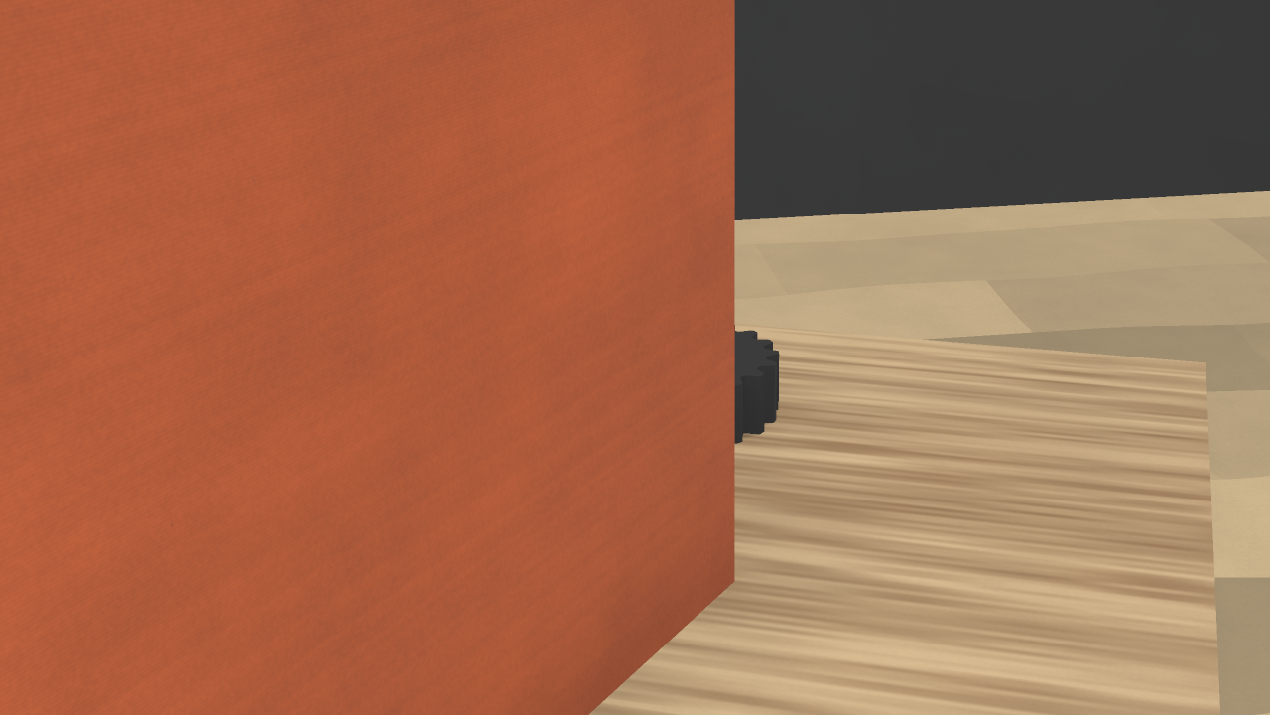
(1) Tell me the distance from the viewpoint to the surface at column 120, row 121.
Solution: 7.8 inches
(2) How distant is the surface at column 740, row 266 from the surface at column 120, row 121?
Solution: 14.3 inches
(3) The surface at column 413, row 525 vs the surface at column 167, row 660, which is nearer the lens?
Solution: the surface at column 167, row 660
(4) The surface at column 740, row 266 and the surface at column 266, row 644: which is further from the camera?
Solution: the surface at column 740, row 266
